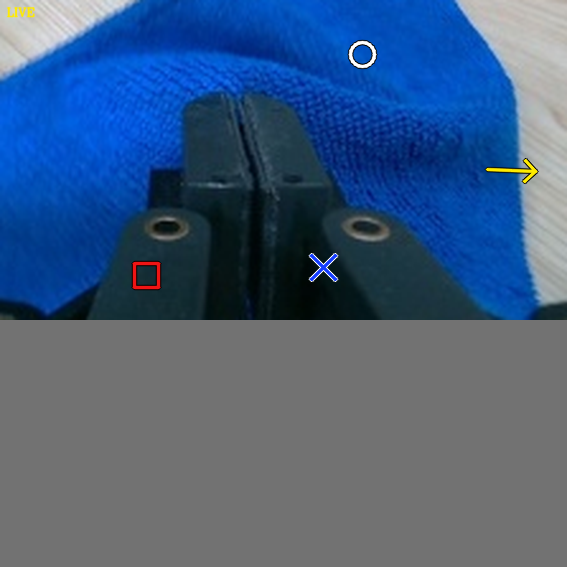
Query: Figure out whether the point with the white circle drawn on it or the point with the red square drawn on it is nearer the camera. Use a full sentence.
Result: Checking the point with the red square drawn on it against the point with the white circle drawn on it, the one with less depth is the point with the red square drawn on it.
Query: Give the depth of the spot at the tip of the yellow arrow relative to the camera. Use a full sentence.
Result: Relative to the camera, the spot at the tip of the yellow arrow sits at a depth of 17.9 cm.
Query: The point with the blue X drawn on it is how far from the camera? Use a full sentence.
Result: Along the camera's viewing axis, the point with the blue X drawn on it is 7.1 cm out.
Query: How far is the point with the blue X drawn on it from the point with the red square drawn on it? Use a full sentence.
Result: Between the point with the blue X drawn on it and the point with the red square drawn on it, the distance is 2.2 cm.
